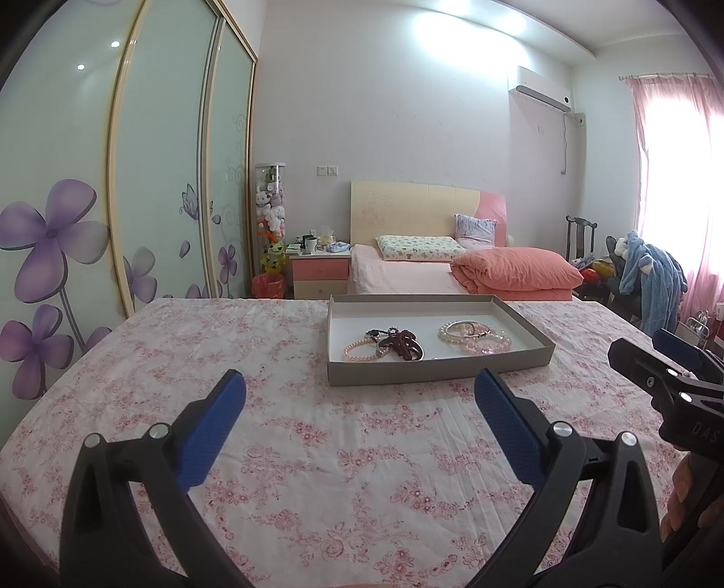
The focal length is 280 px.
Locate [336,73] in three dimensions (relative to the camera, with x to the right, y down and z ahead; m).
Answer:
(-0.210, -1.912, 1.836)

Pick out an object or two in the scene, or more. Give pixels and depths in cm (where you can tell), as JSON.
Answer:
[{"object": "pink quilt", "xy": [516, 271], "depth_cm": 125.0}, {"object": "pink bead bracelet", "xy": [360, 352]}, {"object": "nightstand", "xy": [319, 271], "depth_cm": 208.6}, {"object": "floral tablecloth", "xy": [317, 443], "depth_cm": 23.1}, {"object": "dark red hair clip", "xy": [403, 345], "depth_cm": 38.0}, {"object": "grey shallow box", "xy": [522, 324], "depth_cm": 41.5}]

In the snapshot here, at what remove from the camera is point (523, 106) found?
2001 millimetres

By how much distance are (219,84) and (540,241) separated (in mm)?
3233

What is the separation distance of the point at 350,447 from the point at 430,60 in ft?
9.42

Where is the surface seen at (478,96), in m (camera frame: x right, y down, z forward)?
(1.109, -1.891, 1.967)

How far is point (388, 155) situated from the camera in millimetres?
2145

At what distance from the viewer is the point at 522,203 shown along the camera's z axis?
2373 mm

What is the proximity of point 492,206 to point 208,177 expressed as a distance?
231.7cm

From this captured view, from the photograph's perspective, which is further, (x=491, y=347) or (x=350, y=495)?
(x=491, y=347)

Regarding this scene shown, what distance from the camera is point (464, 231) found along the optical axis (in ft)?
7.34

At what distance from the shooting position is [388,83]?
1.90 metres

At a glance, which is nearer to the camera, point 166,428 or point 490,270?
point 166,428

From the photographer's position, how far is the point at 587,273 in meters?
1.80

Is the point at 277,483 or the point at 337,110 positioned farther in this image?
the point at 337,110

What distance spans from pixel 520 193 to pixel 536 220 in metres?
0.36

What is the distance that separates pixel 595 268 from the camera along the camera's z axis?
1.75m

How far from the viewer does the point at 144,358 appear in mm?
315
